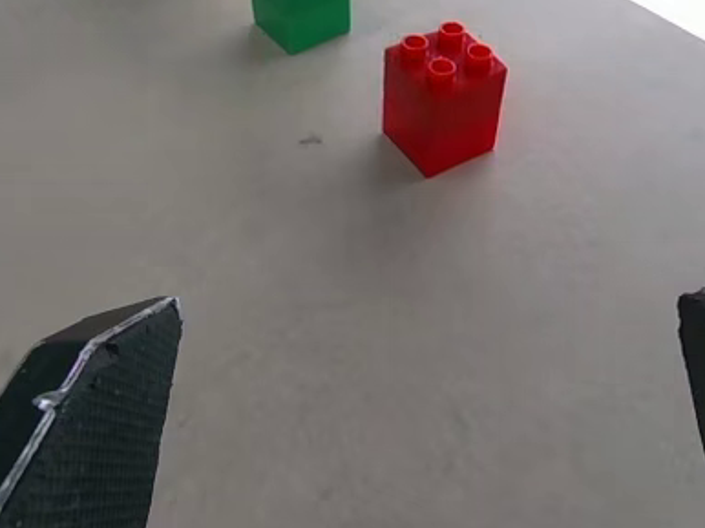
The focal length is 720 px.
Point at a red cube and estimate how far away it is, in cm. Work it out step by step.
Location: (444, 99)
Endpoints: (444, 22), (444, 170)
Apparent size = 170 - 22 = 148 px
Physical size: about 4.7 cm
Depth = focal length * physical size / apparent size = 720 * 4.7 / 148 = 22.9 cm
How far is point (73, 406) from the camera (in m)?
0.069
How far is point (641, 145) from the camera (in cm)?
24.2
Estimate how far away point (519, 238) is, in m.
0.218
